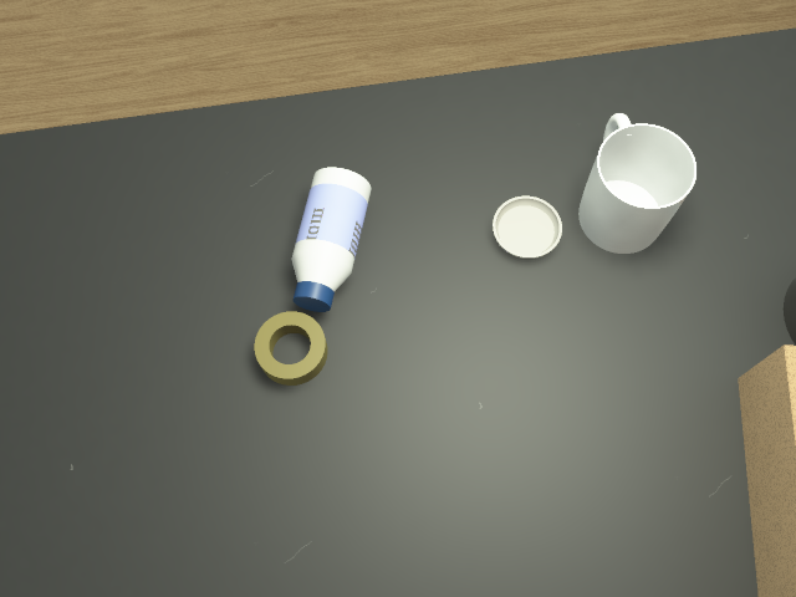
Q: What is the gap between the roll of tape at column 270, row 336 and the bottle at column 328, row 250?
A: 0.6cm
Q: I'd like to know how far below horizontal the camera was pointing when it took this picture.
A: 68°
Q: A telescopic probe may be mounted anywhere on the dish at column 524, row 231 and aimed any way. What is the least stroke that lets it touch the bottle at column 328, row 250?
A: 10.4cm
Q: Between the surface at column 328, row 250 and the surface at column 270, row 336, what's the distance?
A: 8.0cm
